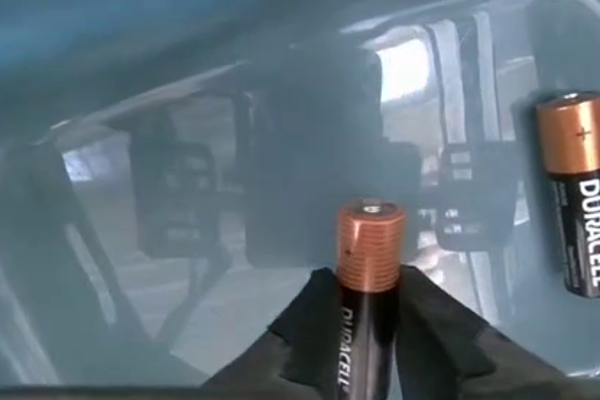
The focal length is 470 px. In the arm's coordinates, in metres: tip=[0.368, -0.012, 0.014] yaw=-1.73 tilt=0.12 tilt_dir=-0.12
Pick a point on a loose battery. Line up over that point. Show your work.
Loose battery: pixel (580, 197)
Going straight down, the gripper lands at: (358, 294)
Gap right in the picture ≈ 0.051 m
Gap up in the picture ≈ 0.023 m
Picture right, in the arm's axes = (cos(yaw), sin(yaw)) = (cos(-1.73), sin(-1.73)) = (-0.159, -0.987)
Picture up, in the arm's axes = (-sin(yaw), cos(yaw)) = (0.987, -0.159)
Move = gap right × picture right + gap up × picture up = 0.051 × (-0.159, -0.987) + 0.023 × (0.987, -0.159) = (0.015, -0.054) m
Target = tip + move = (0.368, -0.012) + (0.015, -0.054) = (0.383, -0.066) m
Length of the move = √(0.015² + (-0.054)²) = 0.056 m
Lined up already (within 0.02 m)? 0.056 ≥ 0.02, so no
